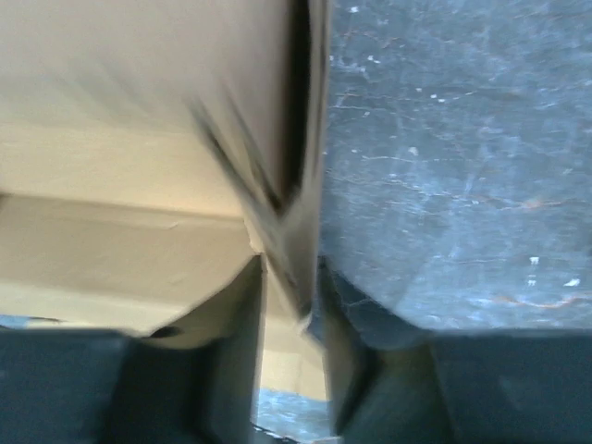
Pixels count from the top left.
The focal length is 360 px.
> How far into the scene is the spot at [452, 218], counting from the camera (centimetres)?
The camera is 33.0 centimetres from the spot at [452, 218].
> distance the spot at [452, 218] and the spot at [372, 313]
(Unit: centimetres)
Close to 27.4 centimetres.
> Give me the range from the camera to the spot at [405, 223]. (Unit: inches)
Looks like 13.2 inches.
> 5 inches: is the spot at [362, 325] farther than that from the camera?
No.
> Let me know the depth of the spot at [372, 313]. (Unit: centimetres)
Its depth is about 8.8 centimetres.
